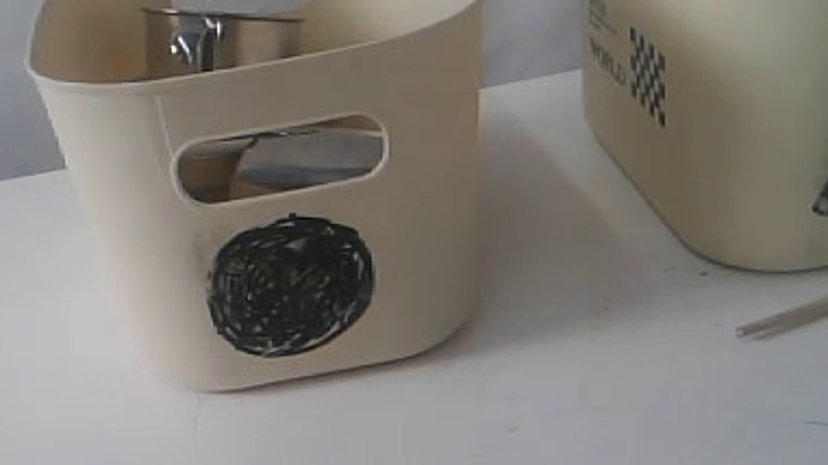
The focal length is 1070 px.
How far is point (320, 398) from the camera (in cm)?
46.5
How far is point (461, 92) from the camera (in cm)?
40.5
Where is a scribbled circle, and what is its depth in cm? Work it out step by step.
Position in the image: (292, 279)
Edge pixels: (211, 315), (370, 257)
Span in pixels = √((370 - 211)² + (315 - 257)²) = 169 px
True span ≈ 6.9 cm
Depth = focal length × true span / span in pixels = 1070 × 6.9 / 169 = 43.7 cm
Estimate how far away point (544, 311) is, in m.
0.50
